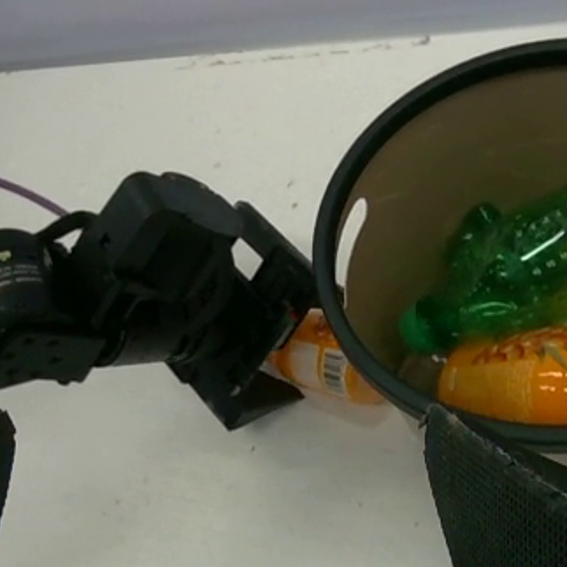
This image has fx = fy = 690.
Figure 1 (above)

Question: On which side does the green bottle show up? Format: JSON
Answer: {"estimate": "right"}

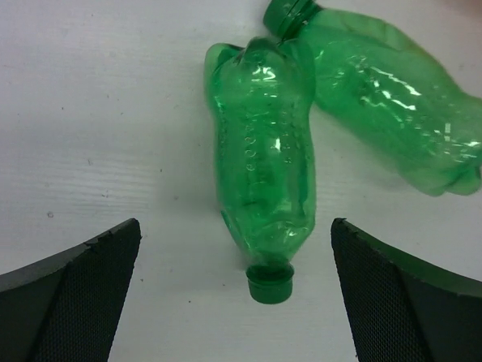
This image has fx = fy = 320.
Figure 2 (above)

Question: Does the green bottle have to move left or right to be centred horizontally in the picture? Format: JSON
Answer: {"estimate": "left"}

